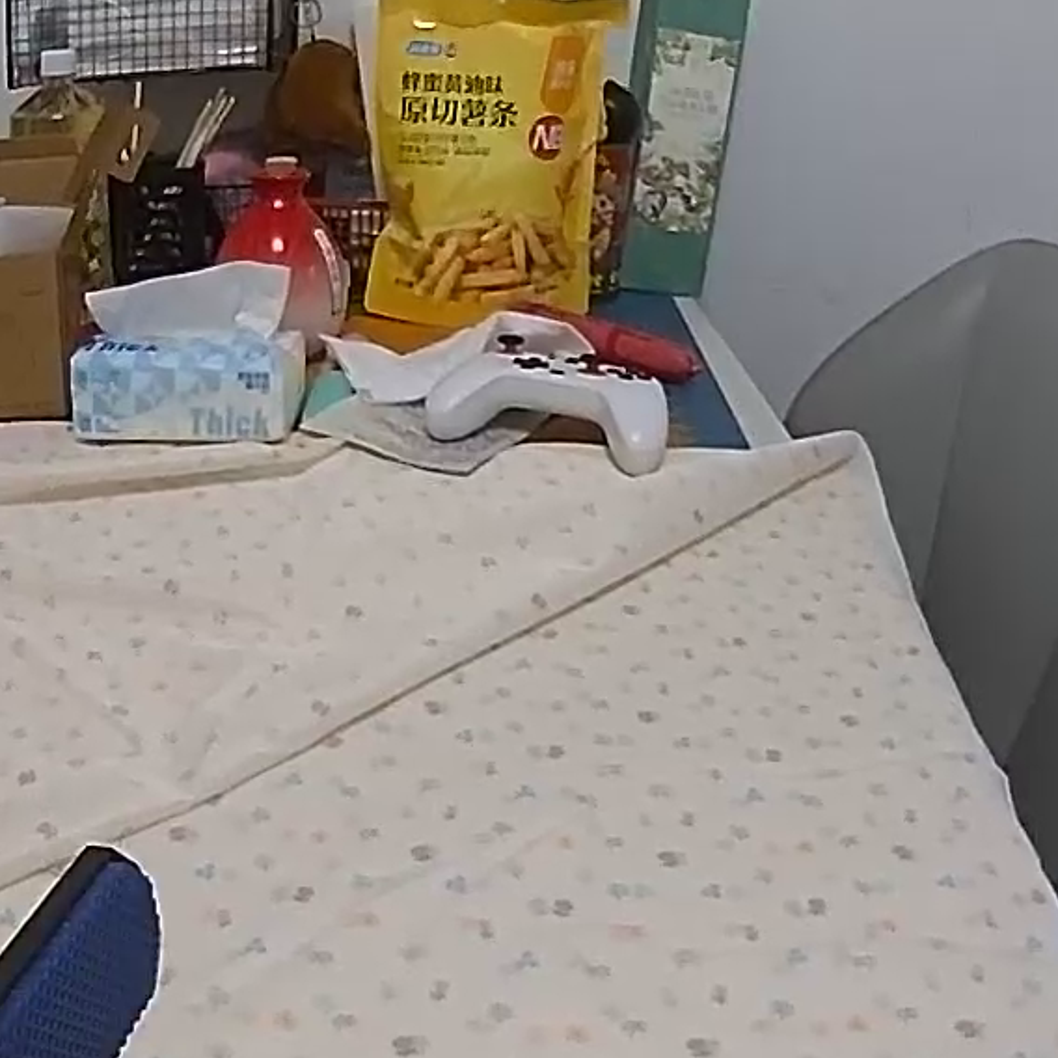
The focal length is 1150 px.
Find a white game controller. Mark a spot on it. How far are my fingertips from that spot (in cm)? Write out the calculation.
Where the fingertips would meet: pixel (603, 833), depth ≈ 13.1 cm
White game controller: pixel (518, 369), depth ≈ 72.5 cm
Forward = object depth − fingertip depth = 72.5 − 13.1 = 59.4 cm
Right of the fingertips ≈ -5.5 cm
Down from the fingertips ≈ -14.0 cm
Straight-line distance = √(forward² + right² + down²) = √(59.4² + (-5.5)² + (-14.0)²) = 61.3 cm
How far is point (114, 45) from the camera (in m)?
0.890
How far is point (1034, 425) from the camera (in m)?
0.780
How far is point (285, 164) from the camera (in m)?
0.792
